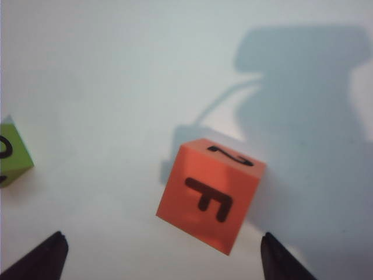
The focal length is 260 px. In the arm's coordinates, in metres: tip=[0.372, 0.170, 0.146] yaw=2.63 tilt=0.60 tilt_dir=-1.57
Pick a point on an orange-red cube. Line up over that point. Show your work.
Orange-red cube: at (210, 196)
Going straight down, the gripper lands at: (210, 199)
Gap right in the image ≈ 0.000 m
Gap up in the image ≈ 0.001 m
Image right, in the arm's axes = (cos(yaw), sin(yaw)) = (cos(2.63), sin(2.63)) = (-0.872, 0.490)
Image up, in the arm's axes = (-sin(yaw), cos(yaw)) = (-0.490, -0.872)
Move = gap right · image right + gap up · image up = 0.000 · (-0.872, 0.490) + 0.001 · (-0.490, -0.872) = (0.000, -0.001) m
New position = tip + move = (0.372, 0.170) + (0.000, -0.001) = (0.372, 0.169) m
Distance to move = √(0.000² + (-0.001)²) = 0.001 m
Lined up before moving (within 0.02 m)? 0.001 < 0.02, so yes
